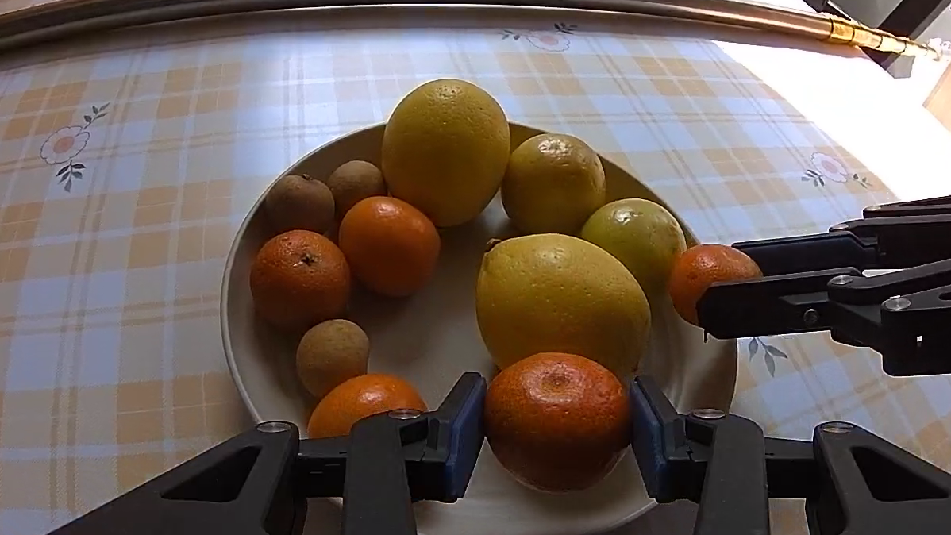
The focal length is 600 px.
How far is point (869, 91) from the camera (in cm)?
50.2
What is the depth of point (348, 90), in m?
0.312
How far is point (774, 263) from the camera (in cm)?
21.6
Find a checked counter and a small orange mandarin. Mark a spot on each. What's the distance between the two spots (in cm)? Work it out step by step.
Checked counter: pixel (89, 266), depth ~ 19.7 cm
Small orange mandarin: pixel (556, 419), depth ~ 13.0 cm
Gap in the image plane ~ 20.2 cm
Depth gap = 19.7 - 13.0 = 6.7 cm
Total distance = sqrt(gap in the image plane**2 + depth gap**2) = sqrt(20.2**2 + 6.7**2) = 21.3 cm
